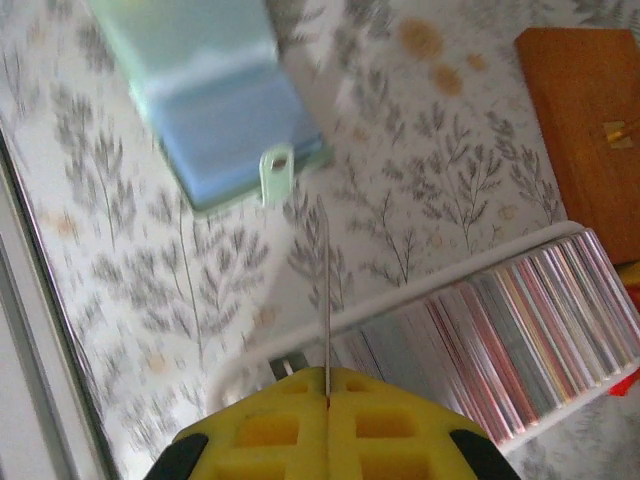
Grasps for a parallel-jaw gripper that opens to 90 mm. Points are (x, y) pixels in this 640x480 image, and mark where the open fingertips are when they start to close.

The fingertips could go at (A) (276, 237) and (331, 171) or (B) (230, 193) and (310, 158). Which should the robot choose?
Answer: B

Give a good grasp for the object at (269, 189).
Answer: [[264, 137], [283, 222]]

